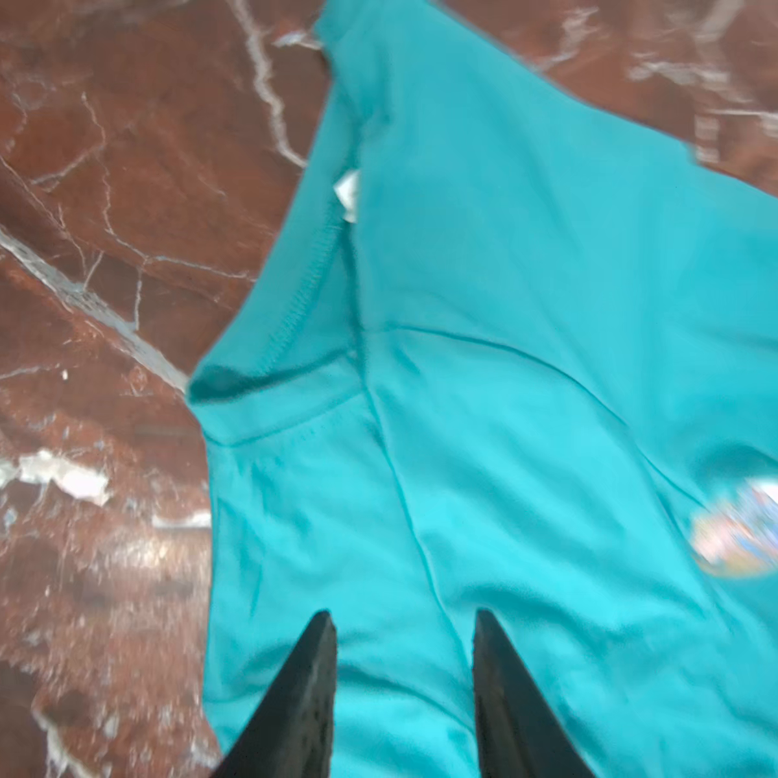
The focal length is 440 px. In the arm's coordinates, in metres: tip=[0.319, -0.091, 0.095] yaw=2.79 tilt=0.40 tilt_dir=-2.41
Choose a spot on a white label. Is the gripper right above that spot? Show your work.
White label: at (347, 192)
Where the gripper would land: (353, 486)
Error right in the image ≈ -0.001 m
Error up in the image ≈ 0.114 m
Image right, in the arm's axes = (cos(yaw), sin(yaw)) = (cos(2.79), sin(2.79)) = (-0.939, 0.344)
Image up, in the arm's axes = (-sin(yaw), cos(yaw)) = (-0.344, -0.939)
Move = error right * image right + error up * image up = -0.001 * (-0.939, 0.344) + 0.114 * (-0.344, -0.939) = (-0.038, -0.107) m
Goal = tip + move = (0.319, -0.091) + (-0.038, -0.107) = (0.281, -0.198) m
Length of the move = sqrt((-0.038)^2 + (-0.107)^2) = 0.114 m
Lined up (within 0.02 m)? 0.114 >= 0.02, so no
